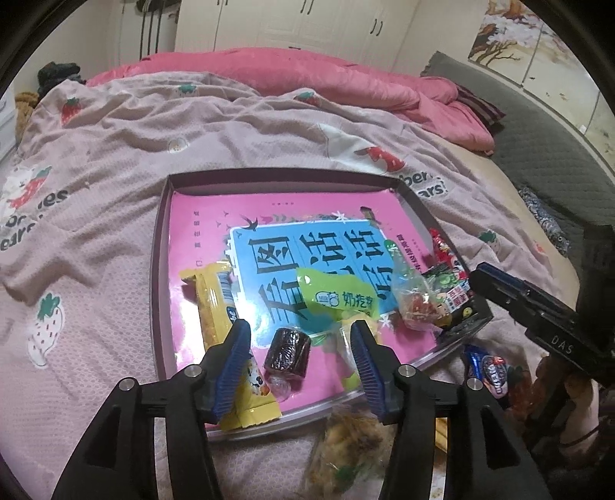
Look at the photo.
the strawberry-print sheet at <115, 154> camera distance = 21.6 centimetres
the dark brown wrapped sweet at <287, 352> distance from lens = 13.7 centimetres
distance between the green packet at <338, 300> and the shallow grey tray at <158, 269> = 13.3 centimetres
camera distance difference the shallow grey tray at <158, 269> vs the spot at pixel <143, 390> = 8.6 centimetres
